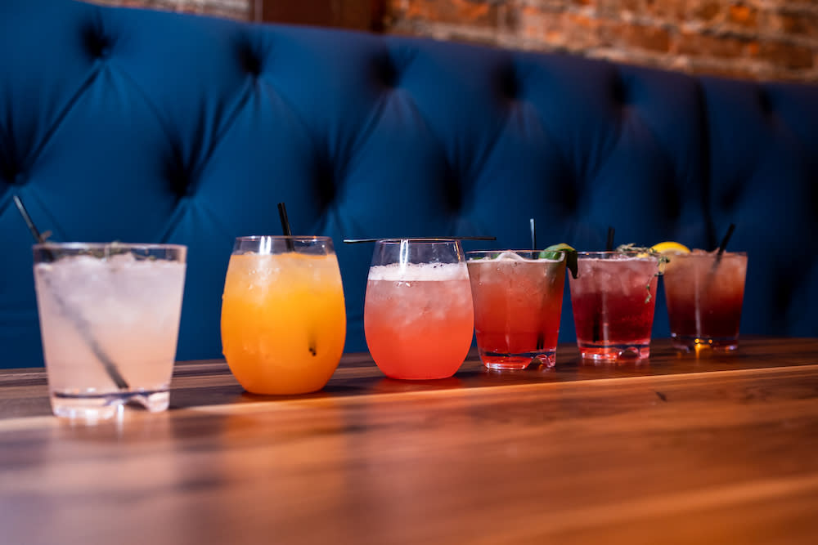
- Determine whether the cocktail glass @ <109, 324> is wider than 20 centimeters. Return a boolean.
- False
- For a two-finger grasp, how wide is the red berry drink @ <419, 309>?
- 7.8 centimeters.
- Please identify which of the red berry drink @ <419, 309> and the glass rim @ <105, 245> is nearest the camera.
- The glass rim.
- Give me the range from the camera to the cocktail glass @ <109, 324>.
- 60.6 centimeters.
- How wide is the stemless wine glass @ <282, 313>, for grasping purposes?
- 8.3 centimeters.
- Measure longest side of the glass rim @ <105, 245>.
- 9.0 centimeters.
